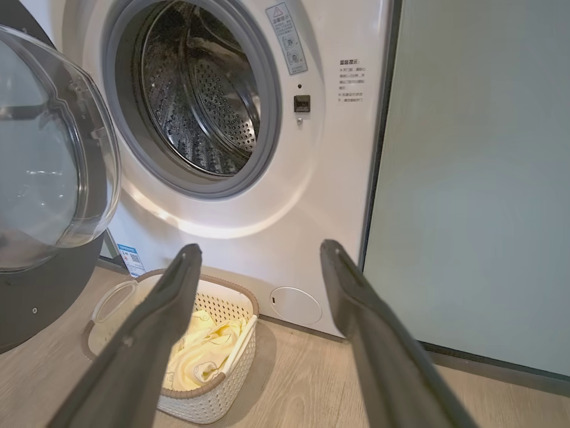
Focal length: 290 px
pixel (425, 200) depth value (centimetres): 39.4
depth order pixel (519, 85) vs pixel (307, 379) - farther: pixel (307, 379)
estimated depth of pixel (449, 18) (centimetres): 28.8
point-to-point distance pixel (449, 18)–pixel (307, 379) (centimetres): 58.7
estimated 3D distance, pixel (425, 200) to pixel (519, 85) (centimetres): 15.5
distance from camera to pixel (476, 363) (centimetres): 53.3
